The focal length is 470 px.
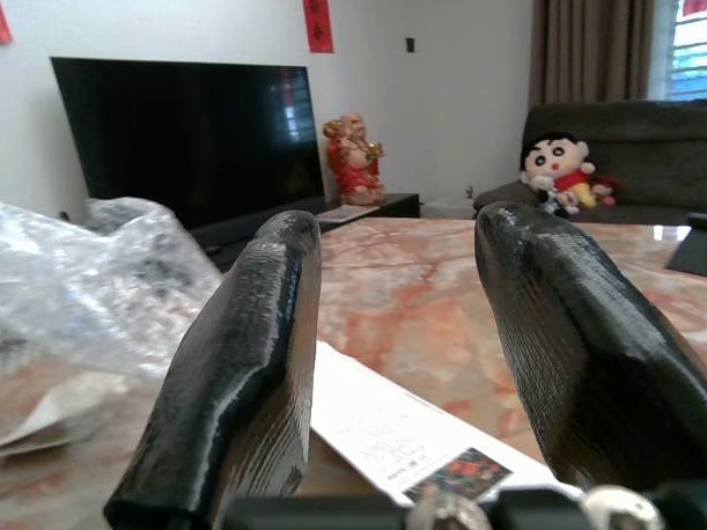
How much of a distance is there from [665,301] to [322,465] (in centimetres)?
41.2

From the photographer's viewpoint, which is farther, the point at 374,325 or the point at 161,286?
the point at 374,325

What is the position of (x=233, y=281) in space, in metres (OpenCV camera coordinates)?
(-0.017, 0.002, 0.066)

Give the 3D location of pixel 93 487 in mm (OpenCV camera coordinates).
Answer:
(-182, 156, 328)

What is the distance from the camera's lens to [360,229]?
39.49 inches

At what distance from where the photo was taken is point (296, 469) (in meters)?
0.071

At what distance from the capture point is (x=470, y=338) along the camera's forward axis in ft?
1.536

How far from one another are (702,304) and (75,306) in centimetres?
55.6

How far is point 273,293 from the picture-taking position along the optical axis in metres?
0.064

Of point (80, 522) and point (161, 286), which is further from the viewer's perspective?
point (80, 522)

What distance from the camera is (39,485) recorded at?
338mm

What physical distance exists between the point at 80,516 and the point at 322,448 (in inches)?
6.29

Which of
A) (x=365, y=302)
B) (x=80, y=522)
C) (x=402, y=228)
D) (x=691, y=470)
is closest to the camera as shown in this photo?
(x=691, y=470)

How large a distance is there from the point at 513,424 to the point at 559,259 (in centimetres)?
30.7

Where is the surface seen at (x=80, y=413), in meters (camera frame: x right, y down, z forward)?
(-0.226, 0.123, 0.388)

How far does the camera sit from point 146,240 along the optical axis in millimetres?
242

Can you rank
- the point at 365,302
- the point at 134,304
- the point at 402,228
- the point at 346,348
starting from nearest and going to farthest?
the point at 134,304 < the point at 346,348 < the point at 365,302 < the point at 402,228

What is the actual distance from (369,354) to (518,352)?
1.279 ft

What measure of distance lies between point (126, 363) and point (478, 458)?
182mm

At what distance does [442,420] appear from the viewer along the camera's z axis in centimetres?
28.5

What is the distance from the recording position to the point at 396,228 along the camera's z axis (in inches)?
38.42

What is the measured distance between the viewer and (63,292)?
7.98 inches

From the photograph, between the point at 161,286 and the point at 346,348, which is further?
the point at 346,348
